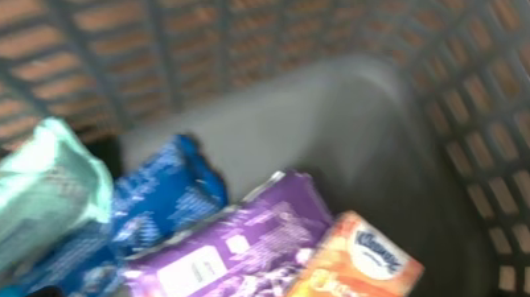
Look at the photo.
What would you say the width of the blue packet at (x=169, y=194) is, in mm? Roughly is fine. about 49 millimeters
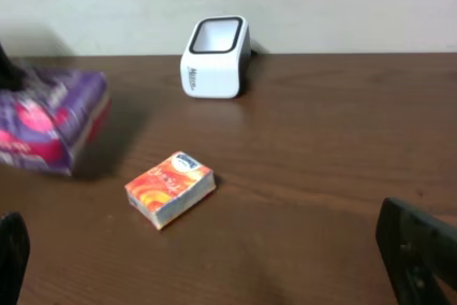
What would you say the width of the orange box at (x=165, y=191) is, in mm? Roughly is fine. about 73 millimeters
